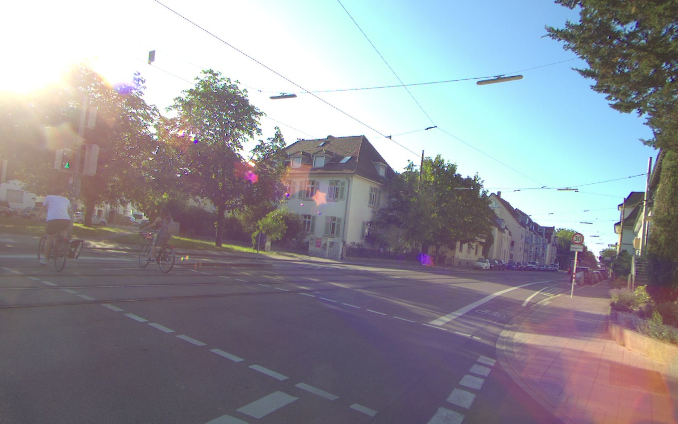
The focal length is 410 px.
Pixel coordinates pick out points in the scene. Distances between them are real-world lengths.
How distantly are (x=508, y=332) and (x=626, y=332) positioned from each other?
2198 mm

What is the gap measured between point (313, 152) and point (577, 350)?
40992mm

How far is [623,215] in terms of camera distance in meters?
56.4

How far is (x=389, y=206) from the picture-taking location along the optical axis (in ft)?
141

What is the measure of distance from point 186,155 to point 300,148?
24.3 m

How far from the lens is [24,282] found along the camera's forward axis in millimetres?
7710

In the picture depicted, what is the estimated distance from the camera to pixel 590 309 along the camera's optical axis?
14.6 meters

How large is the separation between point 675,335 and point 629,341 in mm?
1168

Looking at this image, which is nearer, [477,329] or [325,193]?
[477,329]

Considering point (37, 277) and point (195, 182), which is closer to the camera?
point (37, 277)

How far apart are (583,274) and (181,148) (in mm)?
37742

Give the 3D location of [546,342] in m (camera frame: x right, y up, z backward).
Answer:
(4.08, -2.47, -7.73)

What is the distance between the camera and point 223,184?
25992 millimetres

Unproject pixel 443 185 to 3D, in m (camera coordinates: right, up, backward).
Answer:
(11.97, 2.92, -46.22)

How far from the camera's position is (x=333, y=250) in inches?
1290

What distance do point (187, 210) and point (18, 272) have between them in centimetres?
4657

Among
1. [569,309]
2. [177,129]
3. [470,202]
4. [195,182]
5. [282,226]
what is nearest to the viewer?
[569,309]

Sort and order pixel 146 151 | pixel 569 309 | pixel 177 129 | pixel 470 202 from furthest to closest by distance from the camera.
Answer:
pixel 470 202
pixel 177 129
pixel 146 151
pixel 569 309

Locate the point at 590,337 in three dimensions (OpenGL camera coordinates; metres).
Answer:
(5.41, -2.58, -8.42)

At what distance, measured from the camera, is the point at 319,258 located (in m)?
32.4

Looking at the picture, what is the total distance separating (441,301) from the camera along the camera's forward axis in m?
12.5

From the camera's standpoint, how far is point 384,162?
142ft

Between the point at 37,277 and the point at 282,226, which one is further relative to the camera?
the point at 282,226
